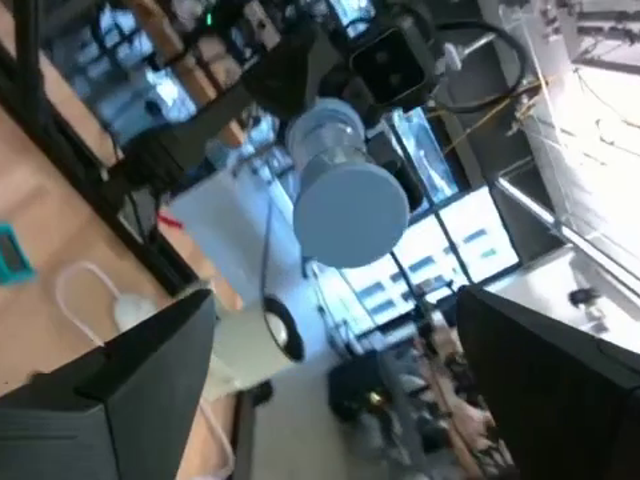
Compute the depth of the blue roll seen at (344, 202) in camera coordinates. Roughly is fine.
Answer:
16 cm
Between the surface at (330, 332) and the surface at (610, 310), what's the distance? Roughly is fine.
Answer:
319 cm
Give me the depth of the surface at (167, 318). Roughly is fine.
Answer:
9 cm
